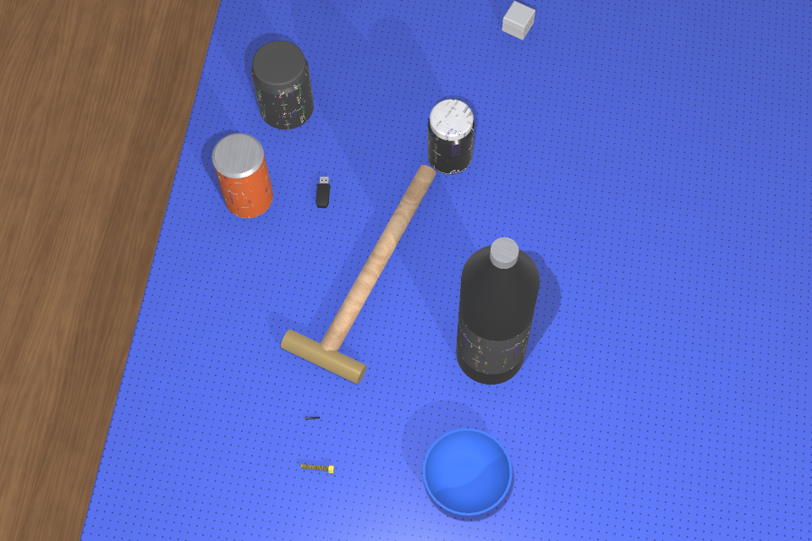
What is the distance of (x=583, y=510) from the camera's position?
155.6cm

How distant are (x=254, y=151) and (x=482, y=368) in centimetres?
40.0

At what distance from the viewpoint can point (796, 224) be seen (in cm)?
171.1

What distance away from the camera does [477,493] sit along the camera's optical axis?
156.2cm

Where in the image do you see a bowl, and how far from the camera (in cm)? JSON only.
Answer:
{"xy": [467, 472], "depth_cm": 157.3}

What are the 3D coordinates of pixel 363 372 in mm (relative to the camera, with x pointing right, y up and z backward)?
(-54, -129, -1618)

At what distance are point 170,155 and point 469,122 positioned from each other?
1216 millimetres

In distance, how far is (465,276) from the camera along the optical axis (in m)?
1.42

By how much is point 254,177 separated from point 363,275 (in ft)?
0.62

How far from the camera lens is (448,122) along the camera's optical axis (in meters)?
1.66

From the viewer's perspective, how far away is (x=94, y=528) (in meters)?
1.55

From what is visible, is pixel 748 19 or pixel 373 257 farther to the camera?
pixel 748 19

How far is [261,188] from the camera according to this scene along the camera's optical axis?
5.470 ft

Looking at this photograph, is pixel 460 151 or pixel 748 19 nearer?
pixel 460 151

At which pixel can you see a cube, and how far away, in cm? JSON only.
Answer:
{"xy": [518, 20], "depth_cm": 180.9}

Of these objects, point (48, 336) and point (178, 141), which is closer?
point (48, 336)

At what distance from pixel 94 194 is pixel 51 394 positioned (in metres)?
0.44

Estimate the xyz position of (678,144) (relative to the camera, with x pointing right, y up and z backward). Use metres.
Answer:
(0.377, 0.175, -1.763)

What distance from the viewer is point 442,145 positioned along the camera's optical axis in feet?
5.49
